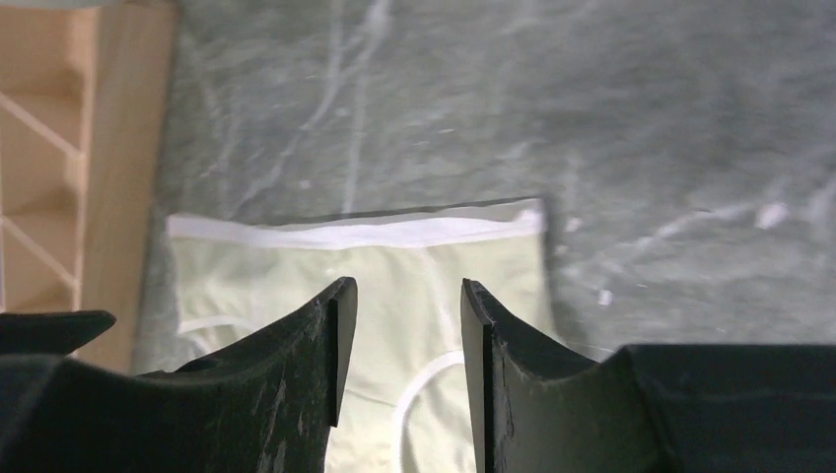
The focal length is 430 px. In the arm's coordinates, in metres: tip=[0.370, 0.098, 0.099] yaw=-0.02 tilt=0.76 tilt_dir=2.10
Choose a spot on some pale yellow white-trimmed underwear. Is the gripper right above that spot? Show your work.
Pale yellow white-trimmed underwear: at (253, 270)
Going straight down, the gripper lands at: (491, 233)
Error right in the image ≈ -0.179 m
Error up in the image ≈ -0.047 m
Image right, in the arm's axes = (cos(yaw), sin(yaw)) = (cos(-0.02), sin(-0.02)) = (1.000, -0.020)
Image up, in the arm's axes = (-sin(yaw), cos(yaw)) = (0.020, 1.000)
Move = error right × image right + error up × image up = -0.179 × (1.000, -0.020) + (-0.047) × (0.020, 1.000) = (-0.180, -0.043) m
Target = tip + move = (0.370, 0.098) + (-0.180, -0.043) = (0.190, 0.055) m
Distance to move = √((-0.180)² + (-0.043)²) = 0.185 m
Lined up (within 0.02 m)? 0.185 ≥ 0.02, so no
